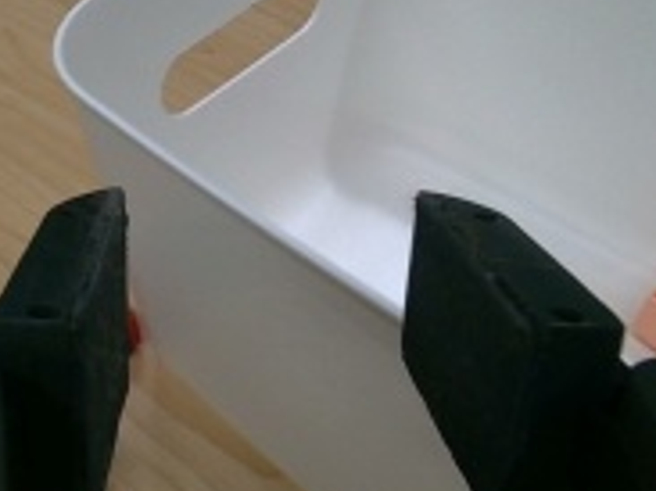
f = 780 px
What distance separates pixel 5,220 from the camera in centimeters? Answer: 35.5 cm
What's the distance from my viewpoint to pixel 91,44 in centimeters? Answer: 21.7 cm
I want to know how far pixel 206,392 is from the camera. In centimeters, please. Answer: 27.9 cm
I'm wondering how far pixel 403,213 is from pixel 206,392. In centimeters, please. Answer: 12.7 cm
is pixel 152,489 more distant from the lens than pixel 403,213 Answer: nope
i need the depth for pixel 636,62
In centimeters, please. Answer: 28.9 cm
